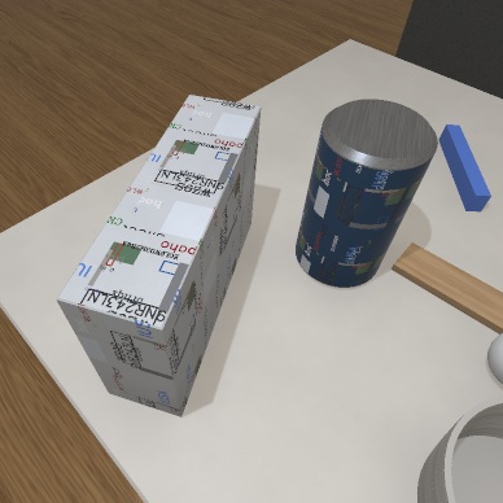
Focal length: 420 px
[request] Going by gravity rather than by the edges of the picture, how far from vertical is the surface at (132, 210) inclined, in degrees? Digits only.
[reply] 90
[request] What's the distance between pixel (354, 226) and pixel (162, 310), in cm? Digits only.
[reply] 14.5
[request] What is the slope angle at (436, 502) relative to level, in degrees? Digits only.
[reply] 85
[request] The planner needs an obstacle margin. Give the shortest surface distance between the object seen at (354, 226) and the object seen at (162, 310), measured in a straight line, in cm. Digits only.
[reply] 4.1
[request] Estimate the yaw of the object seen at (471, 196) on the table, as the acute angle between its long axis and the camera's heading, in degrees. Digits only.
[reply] 2
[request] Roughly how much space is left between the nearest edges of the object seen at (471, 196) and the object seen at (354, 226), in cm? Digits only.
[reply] 9.9
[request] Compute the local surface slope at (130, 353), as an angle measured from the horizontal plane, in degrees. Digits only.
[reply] 90
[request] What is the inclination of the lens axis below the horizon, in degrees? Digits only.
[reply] 51
